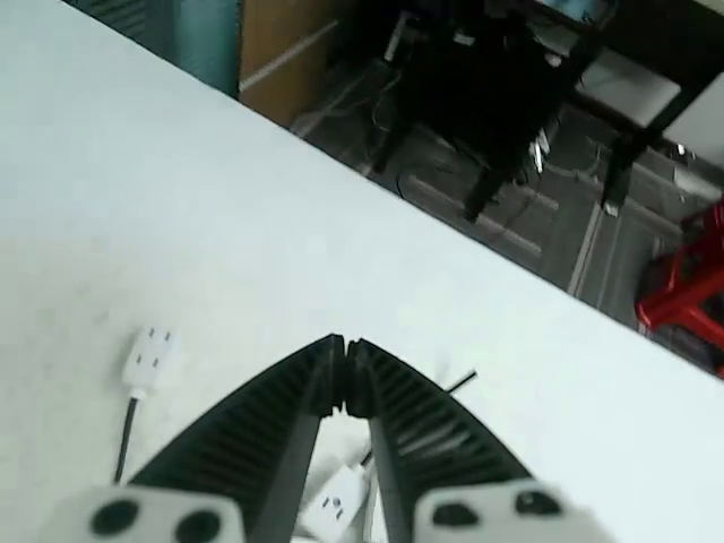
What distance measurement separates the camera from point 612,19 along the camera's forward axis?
116.7 cm

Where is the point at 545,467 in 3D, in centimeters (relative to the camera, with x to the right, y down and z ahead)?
(14.2, 16.0, 41.9)

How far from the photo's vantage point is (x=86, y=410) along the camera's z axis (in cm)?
35.3

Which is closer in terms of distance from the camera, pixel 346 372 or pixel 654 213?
pixel 346 372

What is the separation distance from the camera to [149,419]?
0.36 meters

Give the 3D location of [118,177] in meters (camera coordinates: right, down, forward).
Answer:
(-0.229, -0.085, 0.460)

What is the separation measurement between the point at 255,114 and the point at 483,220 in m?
1.09

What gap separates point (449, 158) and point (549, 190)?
35.4 cm

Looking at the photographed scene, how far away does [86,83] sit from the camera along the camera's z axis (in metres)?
0.51

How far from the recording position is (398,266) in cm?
48.8

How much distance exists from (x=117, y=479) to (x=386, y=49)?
1.73 m

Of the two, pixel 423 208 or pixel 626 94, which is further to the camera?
pixel 626 94

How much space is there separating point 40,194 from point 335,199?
10.08 inches

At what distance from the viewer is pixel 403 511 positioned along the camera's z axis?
0.262 ft

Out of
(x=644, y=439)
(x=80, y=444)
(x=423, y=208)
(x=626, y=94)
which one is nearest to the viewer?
(x=80, y=444)

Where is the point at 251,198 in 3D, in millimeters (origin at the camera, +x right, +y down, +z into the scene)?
(-115, -70, 485)

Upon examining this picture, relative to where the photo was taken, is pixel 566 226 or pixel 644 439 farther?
pixel 566 226

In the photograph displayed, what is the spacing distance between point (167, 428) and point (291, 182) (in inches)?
10.06

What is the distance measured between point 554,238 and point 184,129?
1306mm

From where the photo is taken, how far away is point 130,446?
13.71 inches

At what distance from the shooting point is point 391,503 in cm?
8.9

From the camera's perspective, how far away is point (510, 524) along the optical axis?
0.240ft

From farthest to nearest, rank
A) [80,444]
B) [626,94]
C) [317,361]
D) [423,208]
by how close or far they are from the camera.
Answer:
[626,94]
[423,208]
[80,444]
[317,361]
